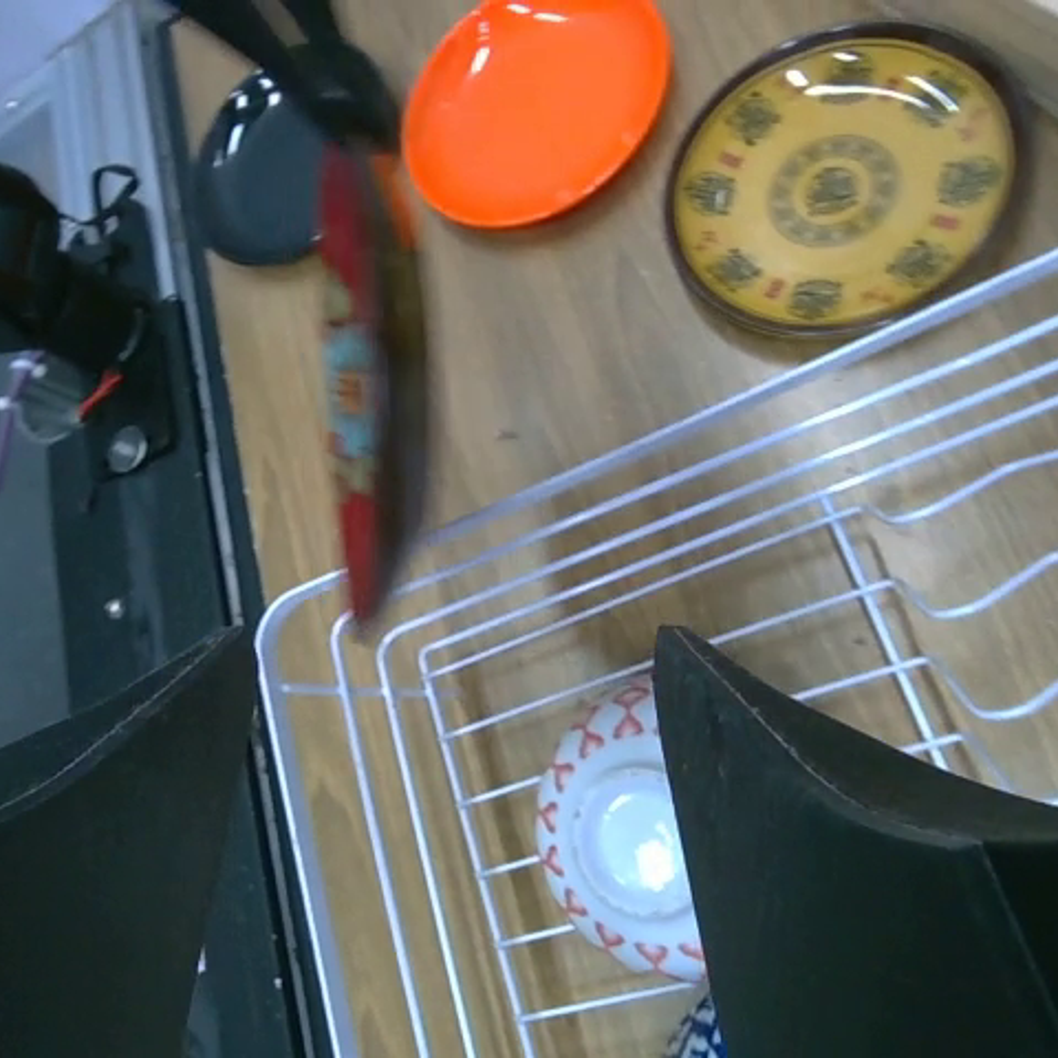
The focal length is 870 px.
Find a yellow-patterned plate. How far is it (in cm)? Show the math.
Pixel: (849, 170)
Endpoints: (671, 178), (1021, 178)
Apparent span = 1021 - 671 = 350 px
Physical span: about 14.7 cm
Depth = focal length * physical span / apparent span = 870 * 14.7 / 350 = 36.5 cm
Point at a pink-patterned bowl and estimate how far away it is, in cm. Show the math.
Pixel: (605, 825)
Endpoints: (583, 712), (633, 967)
Apparent span = sqrt((633 - 583)^2 + (967 - 712)^2) = 260 px
Physical span: about 8.8 cm
Depth = focal length * physical span / apparent span = 870 * 8.8 / 260 = 29.4 cm
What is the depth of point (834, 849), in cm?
7.1
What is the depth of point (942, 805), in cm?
7.3
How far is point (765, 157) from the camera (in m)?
0.405
